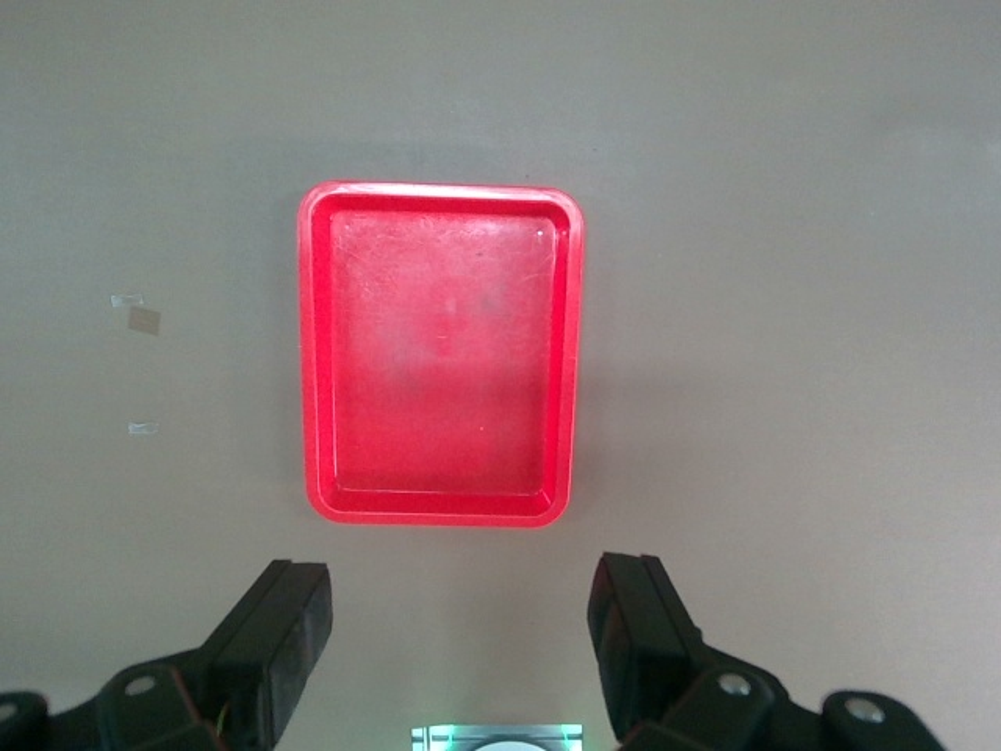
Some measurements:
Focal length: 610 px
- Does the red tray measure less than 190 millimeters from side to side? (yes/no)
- no
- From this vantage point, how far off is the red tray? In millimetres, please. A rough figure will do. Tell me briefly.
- It's about 595 millimeters away.
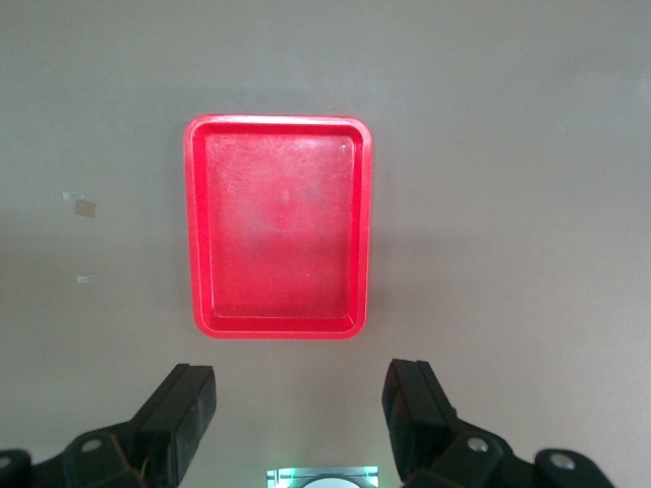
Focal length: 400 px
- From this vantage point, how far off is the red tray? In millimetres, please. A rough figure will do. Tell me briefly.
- It's about 589 millimeters away.
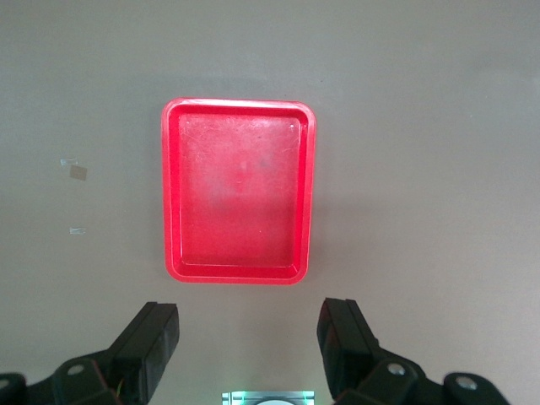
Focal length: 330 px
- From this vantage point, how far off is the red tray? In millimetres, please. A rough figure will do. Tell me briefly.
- It's about 595 millimeters away.
